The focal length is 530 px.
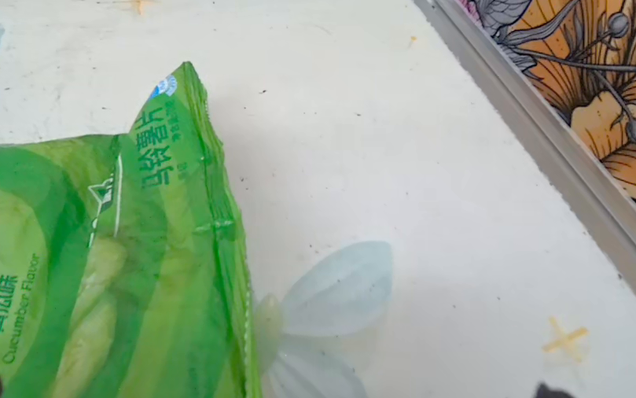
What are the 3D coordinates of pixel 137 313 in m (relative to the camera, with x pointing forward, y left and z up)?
(0.147, 0.050, -0.029)

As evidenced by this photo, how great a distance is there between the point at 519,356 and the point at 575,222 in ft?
0.27

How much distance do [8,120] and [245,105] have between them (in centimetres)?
12.7

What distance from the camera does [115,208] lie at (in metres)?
0.19

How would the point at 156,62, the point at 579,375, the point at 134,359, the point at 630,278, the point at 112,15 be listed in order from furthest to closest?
1. the point at 112,15
2. the point at 156,62
3. the point at 630,278
4. the point at 579,375
5. the point at 134,359

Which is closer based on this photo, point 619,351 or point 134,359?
point 134,359

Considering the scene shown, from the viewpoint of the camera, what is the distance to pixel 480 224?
0.883ft

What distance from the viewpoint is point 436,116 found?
31.3 cm

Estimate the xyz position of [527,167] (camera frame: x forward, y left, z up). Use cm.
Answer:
(29.7, -11.1, 1.7)

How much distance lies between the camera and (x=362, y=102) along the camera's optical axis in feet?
1.02

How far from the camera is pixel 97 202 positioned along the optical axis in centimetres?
20.6

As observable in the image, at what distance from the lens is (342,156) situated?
28.3 centimetres

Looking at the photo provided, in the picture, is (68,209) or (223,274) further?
(68,209)

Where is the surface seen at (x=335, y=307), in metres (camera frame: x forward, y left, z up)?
(0.229, -0.006, -0.040)

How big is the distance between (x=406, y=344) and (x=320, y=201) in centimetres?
7.2

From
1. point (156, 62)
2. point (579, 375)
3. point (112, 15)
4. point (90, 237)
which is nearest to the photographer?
point (90, 237)

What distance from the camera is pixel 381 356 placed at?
220mm

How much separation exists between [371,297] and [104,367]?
123 millimetres

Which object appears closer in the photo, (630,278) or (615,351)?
(615,351)

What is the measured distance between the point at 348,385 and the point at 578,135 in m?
0.28

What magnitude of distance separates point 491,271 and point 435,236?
2.8 centimetres

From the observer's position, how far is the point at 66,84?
285 millimetres

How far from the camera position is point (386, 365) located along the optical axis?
8.57 inches
